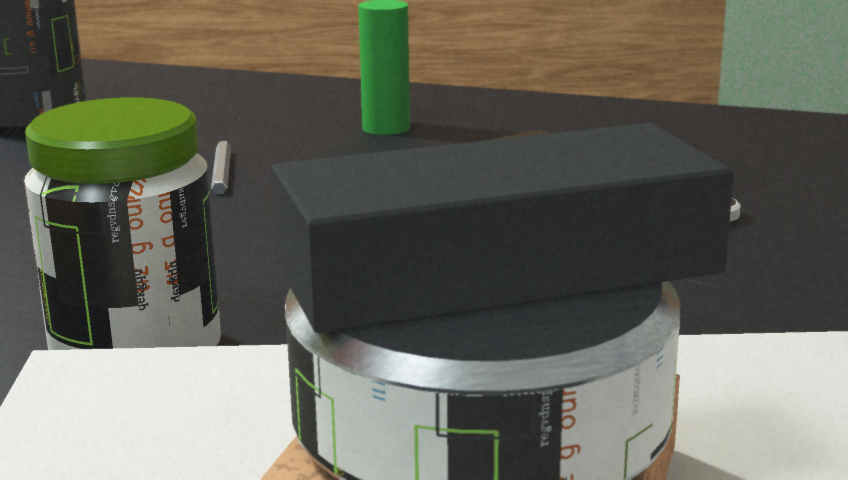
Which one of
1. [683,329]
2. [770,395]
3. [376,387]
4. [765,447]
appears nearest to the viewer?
[376,387]

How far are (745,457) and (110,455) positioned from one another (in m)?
0.16

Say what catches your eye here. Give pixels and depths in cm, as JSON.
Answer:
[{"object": "jar", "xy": [122, 226], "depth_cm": 42.5}, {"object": "cylinder", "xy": [384, 66], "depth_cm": 72.4}]

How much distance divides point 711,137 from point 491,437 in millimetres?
526

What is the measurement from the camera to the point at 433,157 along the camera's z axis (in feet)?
0.88

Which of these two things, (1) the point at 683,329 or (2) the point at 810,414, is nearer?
(2) the point at 810,414

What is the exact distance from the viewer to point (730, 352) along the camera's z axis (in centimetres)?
35.7

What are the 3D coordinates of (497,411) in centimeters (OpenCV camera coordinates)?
(1.4, 3.2, 23.1)

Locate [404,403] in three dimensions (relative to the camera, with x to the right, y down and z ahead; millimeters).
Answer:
(-4, 31, 235)

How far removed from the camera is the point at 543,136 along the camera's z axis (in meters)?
0.28

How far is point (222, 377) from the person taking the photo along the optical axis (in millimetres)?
347

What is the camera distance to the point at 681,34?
10.357 feet

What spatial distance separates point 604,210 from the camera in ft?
0.83

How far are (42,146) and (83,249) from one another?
38 mm

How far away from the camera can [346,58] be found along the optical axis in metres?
3.11

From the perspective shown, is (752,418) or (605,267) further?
(752,418)

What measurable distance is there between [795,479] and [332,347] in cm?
12.4

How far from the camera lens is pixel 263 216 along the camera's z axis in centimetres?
61.5
